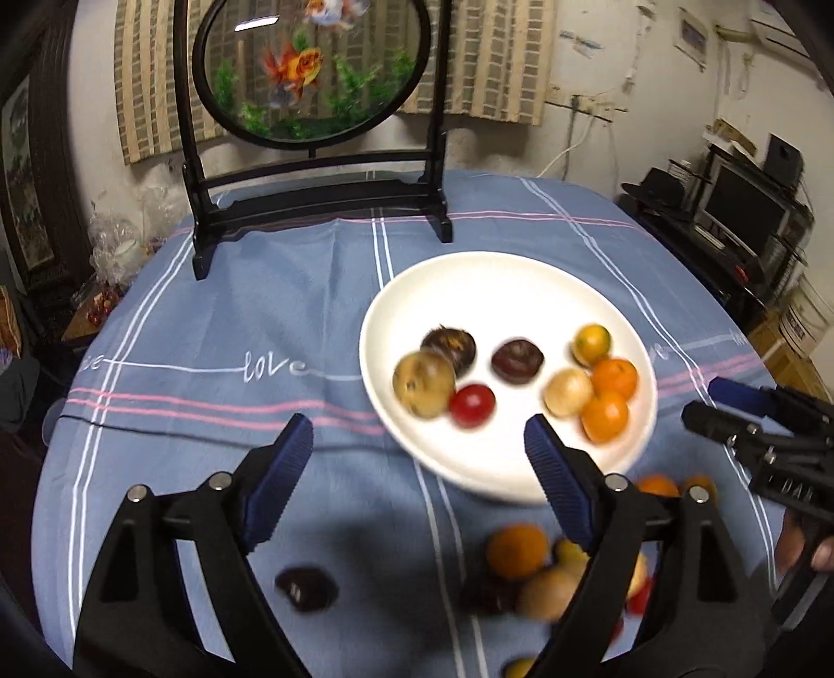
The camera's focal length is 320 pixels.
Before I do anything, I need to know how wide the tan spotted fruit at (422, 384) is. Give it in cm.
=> 4.2 centimeters
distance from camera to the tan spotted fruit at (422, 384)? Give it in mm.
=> 205 millimeters
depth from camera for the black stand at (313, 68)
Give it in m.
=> 0.276 meters
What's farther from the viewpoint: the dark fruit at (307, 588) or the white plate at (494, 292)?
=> the white plate
